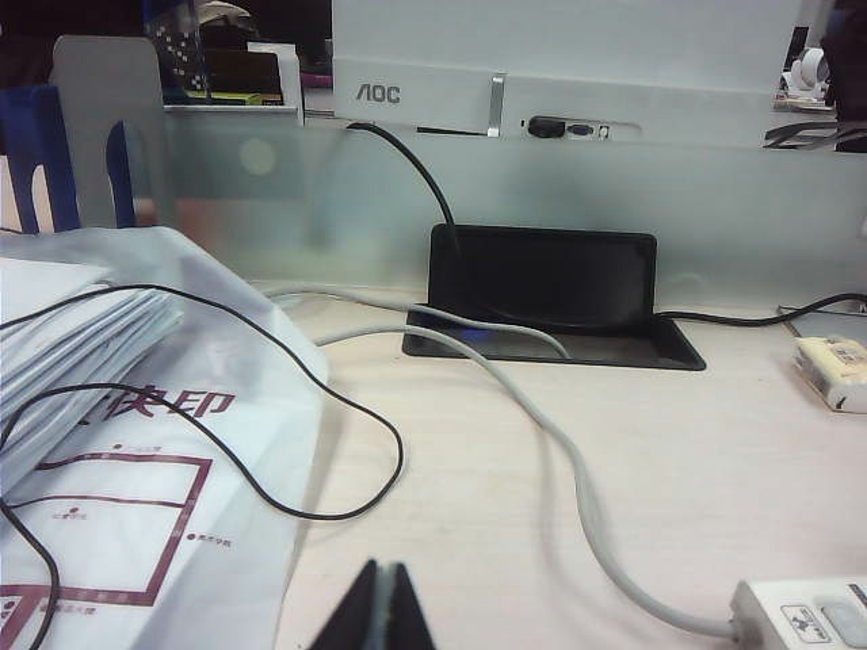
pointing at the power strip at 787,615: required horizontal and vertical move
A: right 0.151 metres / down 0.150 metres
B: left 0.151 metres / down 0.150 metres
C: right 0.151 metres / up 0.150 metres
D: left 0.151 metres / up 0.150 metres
A
